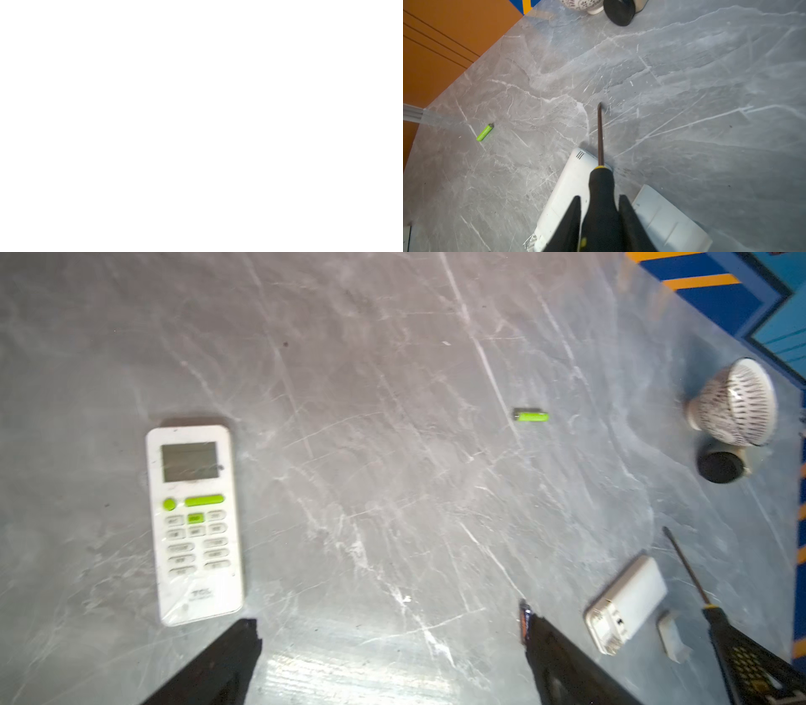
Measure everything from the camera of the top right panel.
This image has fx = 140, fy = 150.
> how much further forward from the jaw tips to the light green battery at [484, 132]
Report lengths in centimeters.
19.3 centimeters.
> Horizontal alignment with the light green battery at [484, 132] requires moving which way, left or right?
Left.
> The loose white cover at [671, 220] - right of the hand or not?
Yes.
